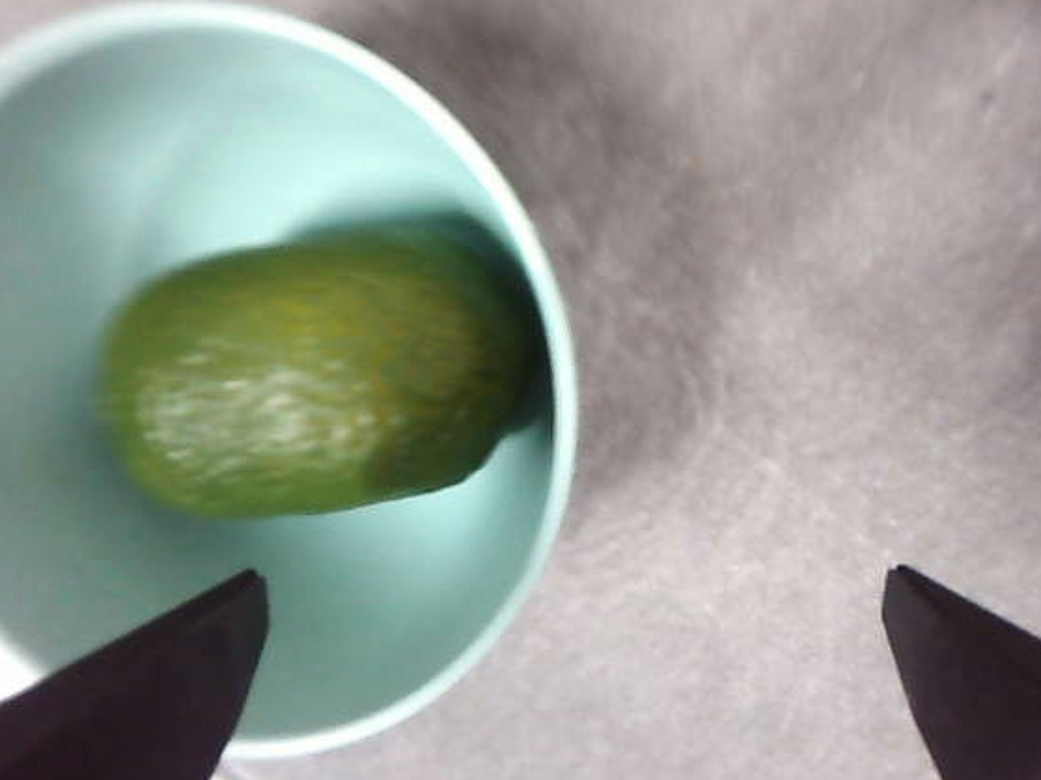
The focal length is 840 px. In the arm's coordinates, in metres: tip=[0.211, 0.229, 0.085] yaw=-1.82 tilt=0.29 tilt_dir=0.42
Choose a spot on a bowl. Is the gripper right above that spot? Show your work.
Bowl: pixel (155, 135)
Spot straight below the gripper: (629, 491)
Error right in the picture ≈ -0.081 m
Error up in the picture ≈ 0.070 m
Picture right, in the arm's axes = (cos(yaw), sin(yaw)) = (cos(-1.82), sin(-1.82)) = (-0.247, -0.969)
Picture up, in the arm's axes = (-sin(yaw), cos(yaw)) = (0.969, -0.247)
Move = error right * picture right + error up * picture up = -0.081 * (-0.247, -0.969) + 0.070 * (0.969, -0.247) = (0.088, 0.061) m
Target = tip + move = (0.211, 0.229) + (0.088, 0.061) = (0.299, 0.290) m
Length of the move = sqrt(0.088^2 + 0.061^2) = 0.107 m
Lined up (within 0.02 m)? 0.107 >= 0.02, so no
